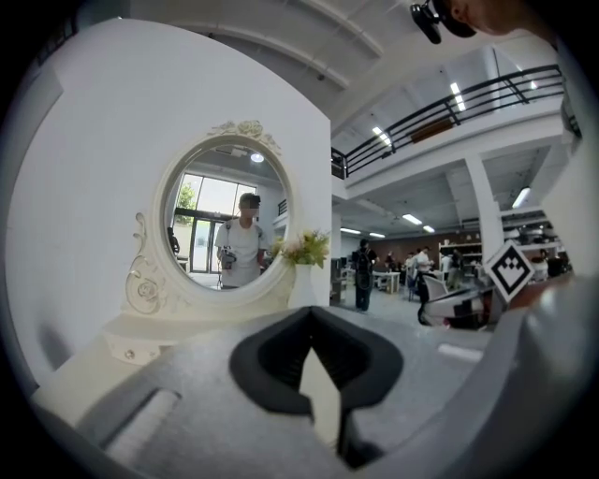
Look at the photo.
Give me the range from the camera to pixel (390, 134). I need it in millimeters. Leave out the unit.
2610
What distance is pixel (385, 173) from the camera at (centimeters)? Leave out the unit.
257.2
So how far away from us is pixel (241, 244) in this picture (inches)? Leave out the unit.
21.7
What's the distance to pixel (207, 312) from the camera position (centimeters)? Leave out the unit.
43.6
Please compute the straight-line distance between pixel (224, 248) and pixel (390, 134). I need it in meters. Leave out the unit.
4.055
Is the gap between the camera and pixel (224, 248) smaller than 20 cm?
No
